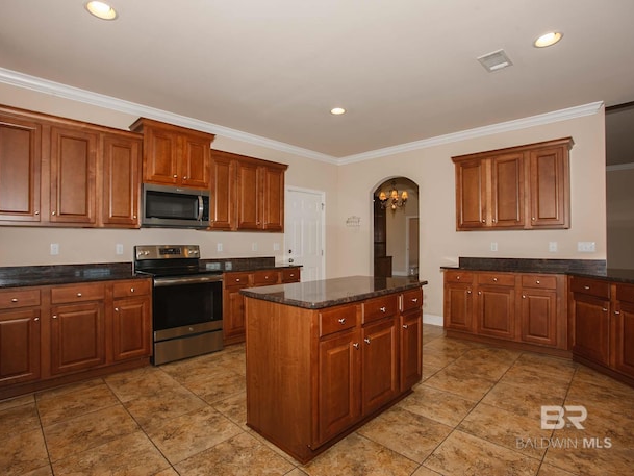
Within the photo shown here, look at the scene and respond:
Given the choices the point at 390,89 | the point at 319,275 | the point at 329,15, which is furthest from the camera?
the point at 319,275

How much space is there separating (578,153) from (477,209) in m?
1.22

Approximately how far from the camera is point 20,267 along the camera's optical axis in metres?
3.15

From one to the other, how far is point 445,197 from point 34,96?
500 centimetres

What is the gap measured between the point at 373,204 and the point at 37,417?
5077mm

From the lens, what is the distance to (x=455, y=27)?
2484 millimetres

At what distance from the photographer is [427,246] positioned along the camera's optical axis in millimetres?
5236

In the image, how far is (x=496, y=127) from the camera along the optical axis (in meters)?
4.58

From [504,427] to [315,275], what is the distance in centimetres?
393

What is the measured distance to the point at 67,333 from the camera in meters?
2.99

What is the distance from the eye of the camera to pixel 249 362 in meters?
2.29

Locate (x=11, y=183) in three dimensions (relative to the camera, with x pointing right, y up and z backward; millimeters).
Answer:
(-2598, 461, -2903)

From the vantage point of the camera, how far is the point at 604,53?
9.25 ft

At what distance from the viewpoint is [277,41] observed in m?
2.65

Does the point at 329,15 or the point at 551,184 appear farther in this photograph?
the point at 551,184

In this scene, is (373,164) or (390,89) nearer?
(390,89)

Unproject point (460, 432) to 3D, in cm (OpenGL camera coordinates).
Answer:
(96, -130, -230)

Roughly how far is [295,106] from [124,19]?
75.1 inches

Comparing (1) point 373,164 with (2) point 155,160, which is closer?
(2) point 155,160

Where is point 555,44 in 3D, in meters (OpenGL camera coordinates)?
(1.85, 1.50, -2.68)

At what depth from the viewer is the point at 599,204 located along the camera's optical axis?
3894 millimetres

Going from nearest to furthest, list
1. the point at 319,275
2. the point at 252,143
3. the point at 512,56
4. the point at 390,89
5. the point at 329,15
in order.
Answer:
the point at 329,15 < the point at 512,56 < the point at 390,89 < the point at 252,143 < the point at 319,275

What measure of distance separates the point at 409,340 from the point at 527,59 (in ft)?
8.37
